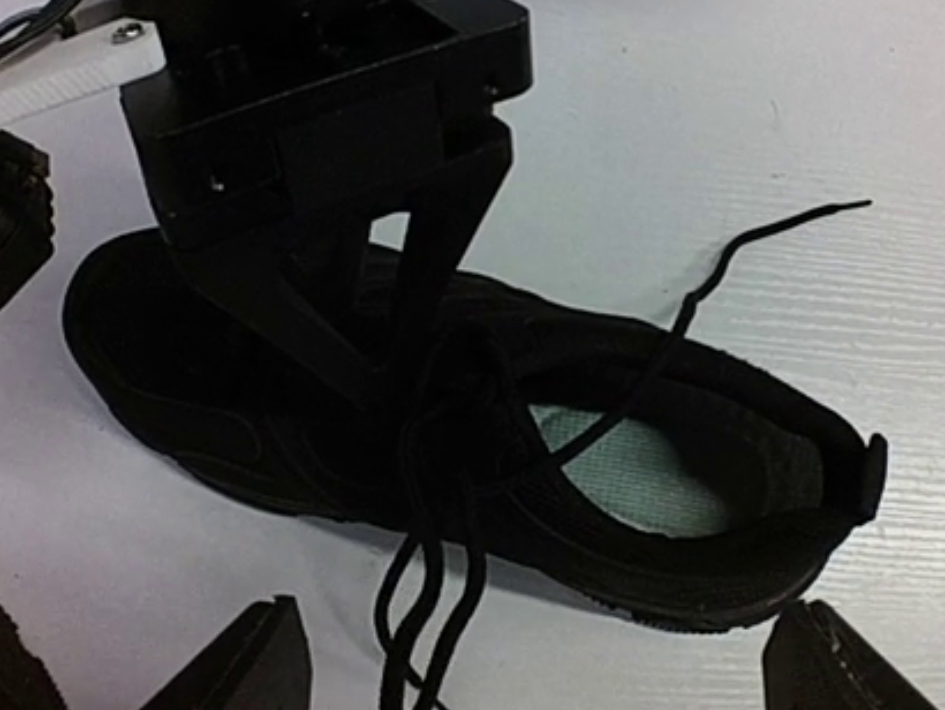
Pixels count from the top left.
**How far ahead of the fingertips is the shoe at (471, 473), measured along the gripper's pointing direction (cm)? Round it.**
9 centimeters

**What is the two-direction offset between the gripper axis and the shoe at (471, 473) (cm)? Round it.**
left by 2 centimeters / down by 5 centimeters

